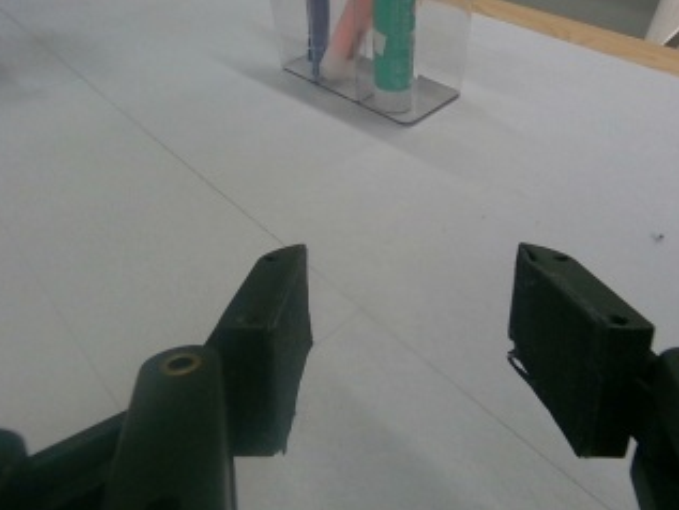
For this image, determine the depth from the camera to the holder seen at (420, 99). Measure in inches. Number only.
11.1
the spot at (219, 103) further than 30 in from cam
nope
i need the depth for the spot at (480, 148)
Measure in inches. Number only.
10.5
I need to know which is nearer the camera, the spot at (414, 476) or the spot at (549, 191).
spot at (414, 476)
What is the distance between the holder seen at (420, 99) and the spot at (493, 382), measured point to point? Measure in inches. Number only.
7.2
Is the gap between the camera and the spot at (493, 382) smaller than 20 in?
yep
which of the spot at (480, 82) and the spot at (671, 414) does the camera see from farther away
spot at (480, 82)
